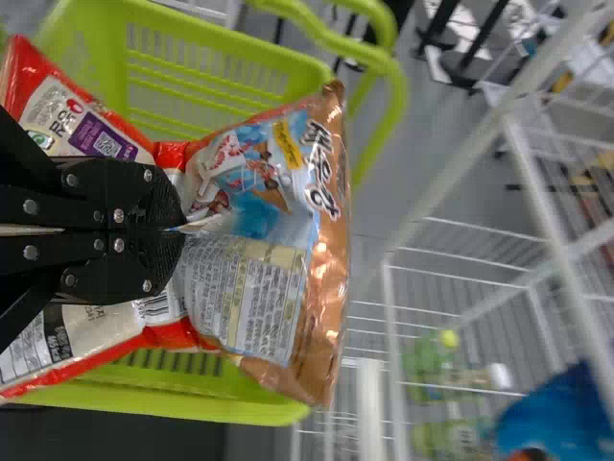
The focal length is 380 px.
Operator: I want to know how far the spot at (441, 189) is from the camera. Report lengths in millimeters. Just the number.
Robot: 532
